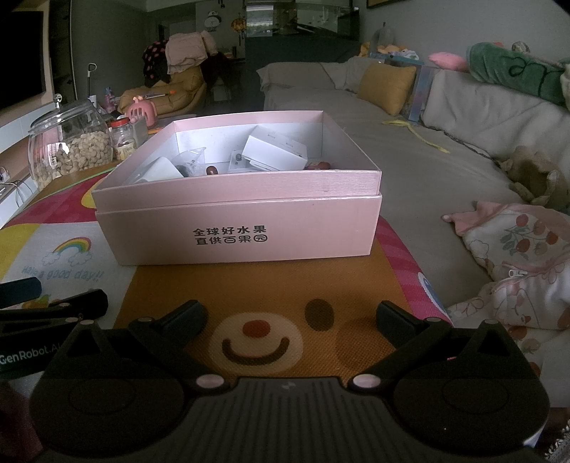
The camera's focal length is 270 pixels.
The grey sofa seen at [445, 152] and the pink cardboard box seen at [245, 227] sit about 0.69 metres from each other.
The depth at the grey sofa seen at [445, 152] is 0.62 metres.
With the cartoon play mat seen at [256, 284] set to zero depth, the spot at pixel [513, 191] sits at 0.26 metres.
The depth of the spot at pixel [250, 203] is 0.16 metres.
For the pink cardboard box seen at [245, 227] versus the floral blanket seen at [517, 256], closer to the camera is the pink cardboard box.
